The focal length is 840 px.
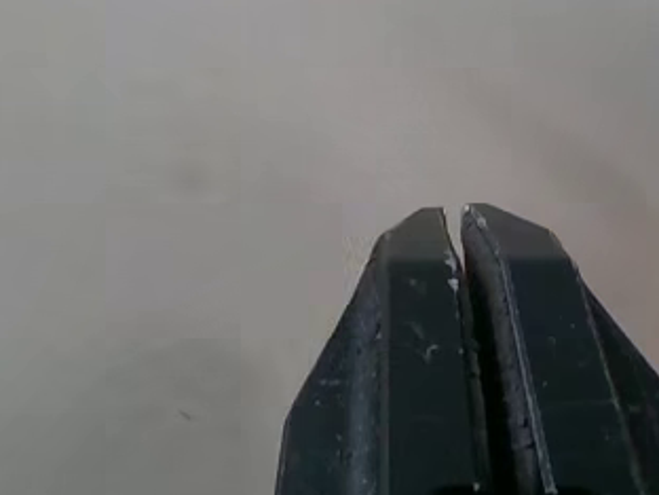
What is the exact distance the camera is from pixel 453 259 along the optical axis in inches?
3.05

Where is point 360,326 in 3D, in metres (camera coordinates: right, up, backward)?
(0.003, -0.007, -0.075)

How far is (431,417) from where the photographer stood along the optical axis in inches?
2.46

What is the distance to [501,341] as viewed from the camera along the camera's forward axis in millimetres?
69

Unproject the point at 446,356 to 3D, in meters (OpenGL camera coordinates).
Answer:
(0.009, -0.009, -0.067)

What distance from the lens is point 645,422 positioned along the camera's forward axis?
0.064 meters

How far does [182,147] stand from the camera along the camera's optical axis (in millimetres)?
136

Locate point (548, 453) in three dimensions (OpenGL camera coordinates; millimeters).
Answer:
(15, -14, -58)

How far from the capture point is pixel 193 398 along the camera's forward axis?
0.108 meters

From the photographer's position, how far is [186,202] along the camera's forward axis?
5.09 inches

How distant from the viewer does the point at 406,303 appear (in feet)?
0.235

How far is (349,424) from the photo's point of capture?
0.066m
